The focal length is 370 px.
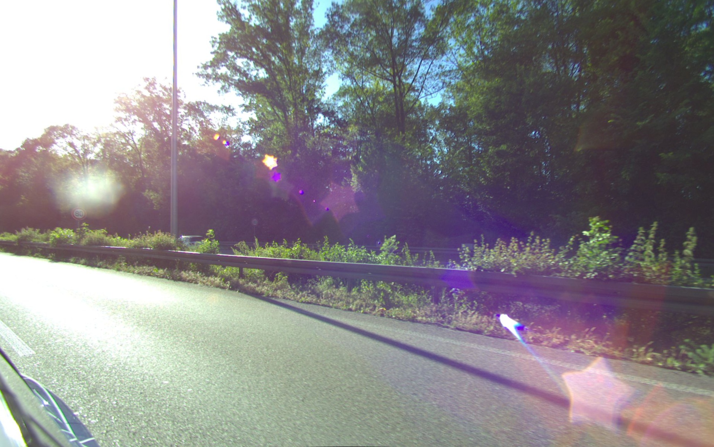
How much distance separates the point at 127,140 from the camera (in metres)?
68.2

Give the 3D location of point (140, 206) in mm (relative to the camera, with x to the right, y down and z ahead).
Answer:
(-29839, -2145, 52451)

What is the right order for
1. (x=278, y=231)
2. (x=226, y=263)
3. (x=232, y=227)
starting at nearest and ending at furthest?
(x=226, y=263), (x=278, y=231), (x=232, y=227)

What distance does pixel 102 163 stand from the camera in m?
77.8

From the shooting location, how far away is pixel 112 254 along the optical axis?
1539 cm

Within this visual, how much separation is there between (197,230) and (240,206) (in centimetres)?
1069

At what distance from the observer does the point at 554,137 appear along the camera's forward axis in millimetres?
20674

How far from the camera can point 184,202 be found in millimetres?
43858

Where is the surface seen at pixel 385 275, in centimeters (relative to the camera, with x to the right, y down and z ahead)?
(64, 95, 691)

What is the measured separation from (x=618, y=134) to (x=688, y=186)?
5.27 meters

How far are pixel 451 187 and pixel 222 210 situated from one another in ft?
81.1

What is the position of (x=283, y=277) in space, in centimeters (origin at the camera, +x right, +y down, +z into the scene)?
(-177, 141, 970)

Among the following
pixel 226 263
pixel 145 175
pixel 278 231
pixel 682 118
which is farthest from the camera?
pixel 145 175

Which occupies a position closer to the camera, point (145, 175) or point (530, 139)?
point (530, 139)

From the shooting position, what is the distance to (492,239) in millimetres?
22137

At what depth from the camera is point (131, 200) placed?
52670 millimetres

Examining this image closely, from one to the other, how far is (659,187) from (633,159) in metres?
1.87

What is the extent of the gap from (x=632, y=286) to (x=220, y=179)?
130 ft

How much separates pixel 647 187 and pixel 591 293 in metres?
16.9

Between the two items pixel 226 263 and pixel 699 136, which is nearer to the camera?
pixel 226 263

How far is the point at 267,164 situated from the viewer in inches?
1634

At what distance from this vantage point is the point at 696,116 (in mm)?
19092
